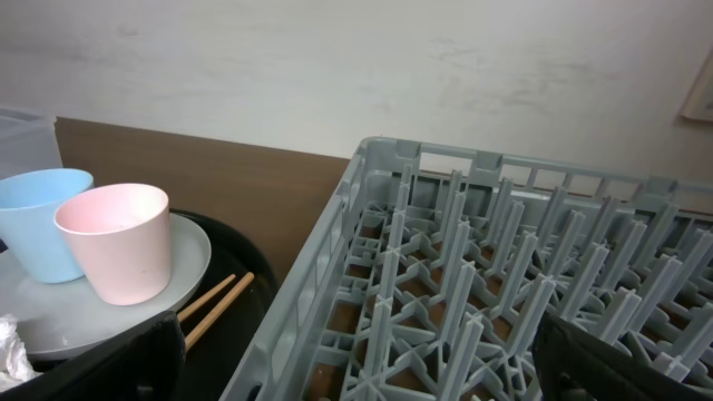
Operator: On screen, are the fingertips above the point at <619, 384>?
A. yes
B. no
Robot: A
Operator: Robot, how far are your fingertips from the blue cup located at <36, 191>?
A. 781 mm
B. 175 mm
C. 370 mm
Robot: C
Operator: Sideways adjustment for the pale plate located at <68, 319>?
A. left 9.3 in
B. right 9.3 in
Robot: A
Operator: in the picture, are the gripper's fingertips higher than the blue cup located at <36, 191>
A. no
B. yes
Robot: A
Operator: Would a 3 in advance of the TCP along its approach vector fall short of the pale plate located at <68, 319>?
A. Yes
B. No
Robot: A
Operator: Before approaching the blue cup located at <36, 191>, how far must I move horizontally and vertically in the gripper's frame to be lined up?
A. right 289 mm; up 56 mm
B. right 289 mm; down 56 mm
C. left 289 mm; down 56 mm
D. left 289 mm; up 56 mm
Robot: C
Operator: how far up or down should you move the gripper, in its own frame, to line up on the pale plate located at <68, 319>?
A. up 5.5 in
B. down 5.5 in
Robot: B
